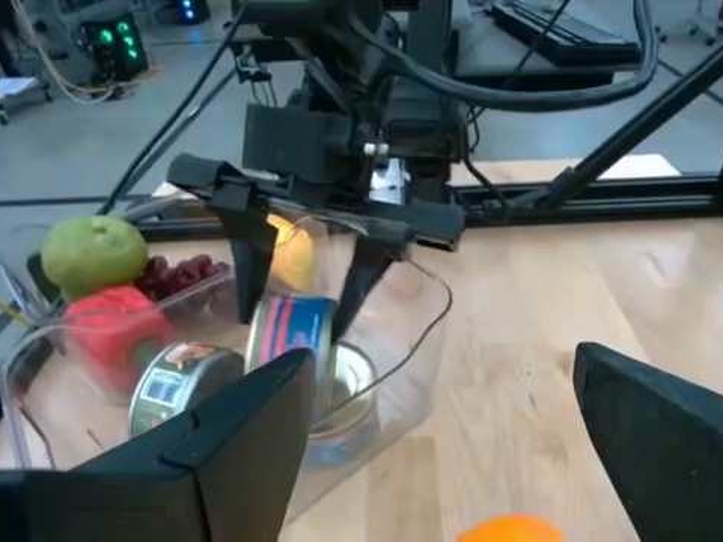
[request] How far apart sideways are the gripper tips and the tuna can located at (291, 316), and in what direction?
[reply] Left by 7.3 centimeters
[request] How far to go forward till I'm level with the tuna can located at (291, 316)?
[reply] 16.4 centimeters
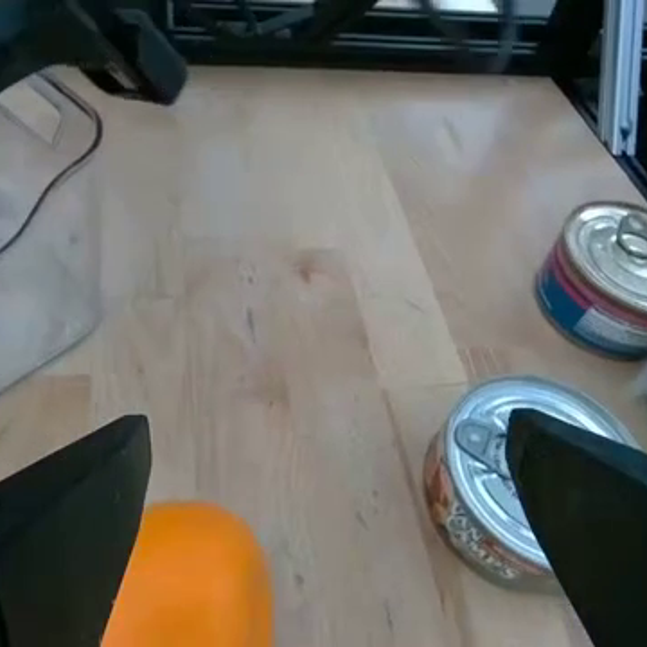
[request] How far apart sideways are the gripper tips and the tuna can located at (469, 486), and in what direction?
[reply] Right by 6.6 centimeters
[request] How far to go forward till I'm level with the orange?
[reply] 2.6 centimeters
